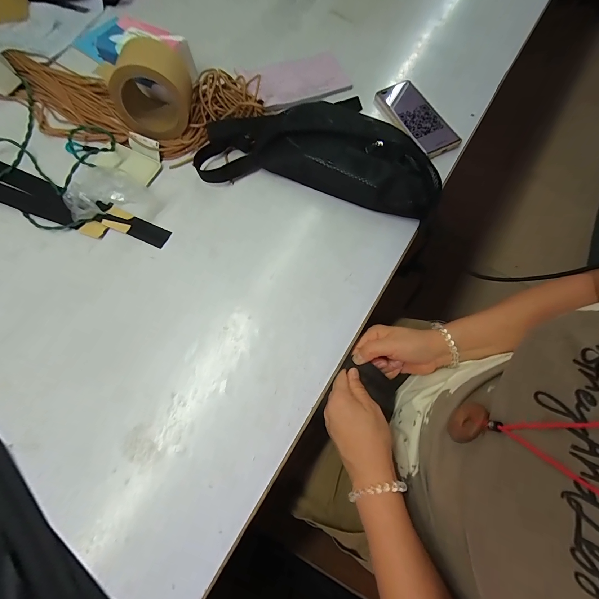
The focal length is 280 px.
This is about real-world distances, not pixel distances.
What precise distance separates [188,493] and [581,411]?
0.36 meters

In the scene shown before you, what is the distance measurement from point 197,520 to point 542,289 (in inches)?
19.09

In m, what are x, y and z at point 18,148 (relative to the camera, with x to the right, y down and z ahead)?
(-0.455, -0.244, 0.455)

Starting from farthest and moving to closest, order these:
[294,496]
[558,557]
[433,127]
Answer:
[433,127] → [294,496] → [558,557]

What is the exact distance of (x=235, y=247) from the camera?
1.380 feet

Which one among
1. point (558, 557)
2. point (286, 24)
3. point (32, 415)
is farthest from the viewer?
point (286, 24)

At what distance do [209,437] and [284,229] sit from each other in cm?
30.3

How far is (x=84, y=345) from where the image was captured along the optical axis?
36.7cm

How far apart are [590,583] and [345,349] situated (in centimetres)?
25.9

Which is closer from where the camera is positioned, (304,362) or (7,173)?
(304,362)

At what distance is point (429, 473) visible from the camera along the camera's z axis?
29.9 cm

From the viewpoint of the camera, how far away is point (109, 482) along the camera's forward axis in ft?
1.03

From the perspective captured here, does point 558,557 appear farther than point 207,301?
No

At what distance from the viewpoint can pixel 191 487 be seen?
12.49 inches

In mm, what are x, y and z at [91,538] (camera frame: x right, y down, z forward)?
(-221, 255, 299)

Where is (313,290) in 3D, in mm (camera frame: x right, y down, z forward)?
(20, -13, 404)

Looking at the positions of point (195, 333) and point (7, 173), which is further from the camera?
point (7, 173)

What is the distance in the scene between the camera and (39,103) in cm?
48.9

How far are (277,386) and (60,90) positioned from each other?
2.048 ft

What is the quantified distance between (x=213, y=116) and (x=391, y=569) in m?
0.64

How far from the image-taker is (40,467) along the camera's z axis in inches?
12.50

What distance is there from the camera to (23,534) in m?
0.29

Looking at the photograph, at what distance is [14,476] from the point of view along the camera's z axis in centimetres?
31.3
